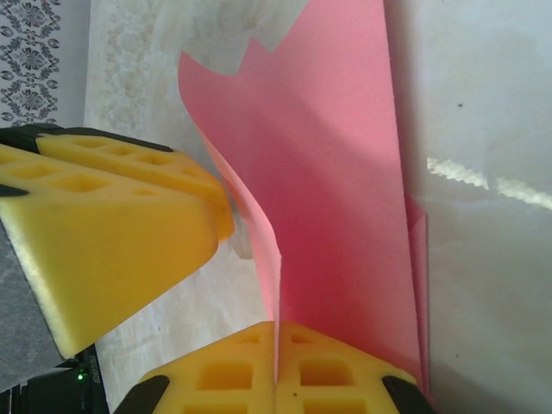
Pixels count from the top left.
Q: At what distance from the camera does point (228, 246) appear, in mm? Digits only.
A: 138
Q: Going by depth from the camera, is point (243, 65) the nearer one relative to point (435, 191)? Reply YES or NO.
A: NO
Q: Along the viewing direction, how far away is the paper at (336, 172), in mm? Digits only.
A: 88
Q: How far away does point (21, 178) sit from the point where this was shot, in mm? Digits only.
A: 69
